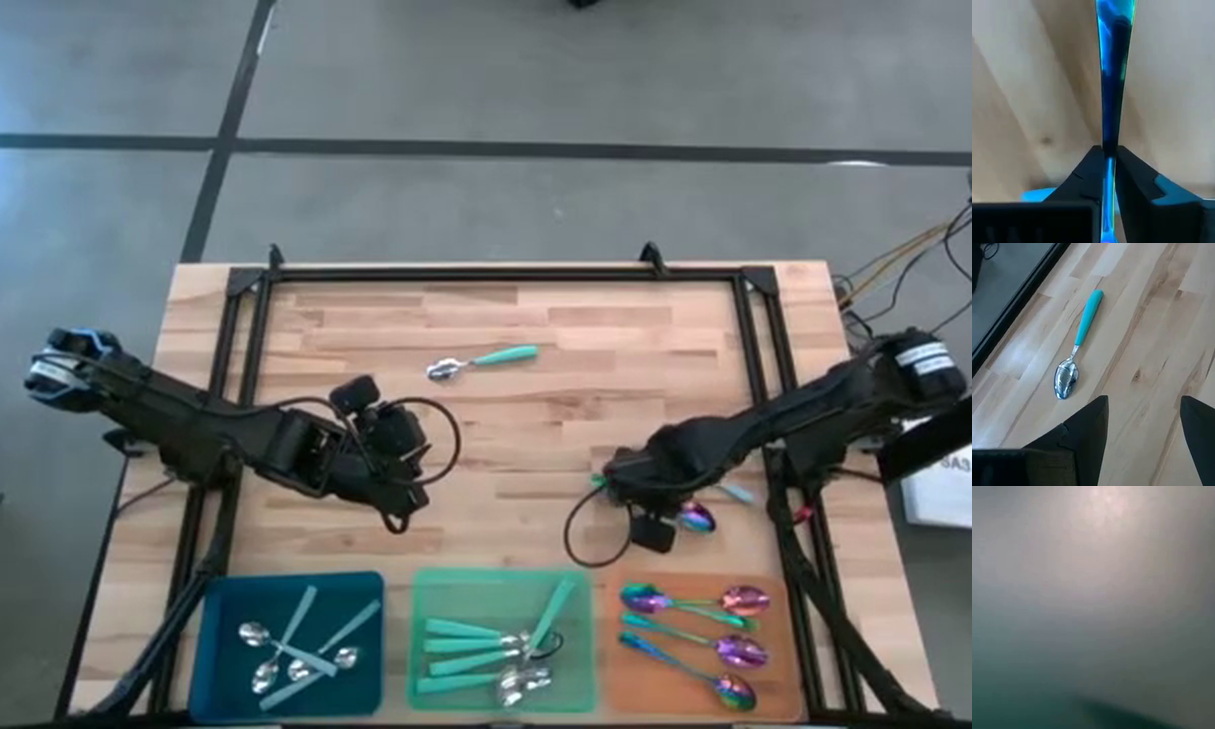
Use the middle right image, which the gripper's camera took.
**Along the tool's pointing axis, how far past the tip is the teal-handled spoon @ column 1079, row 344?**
9.3 in

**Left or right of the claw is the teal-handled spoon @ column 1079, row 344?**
left

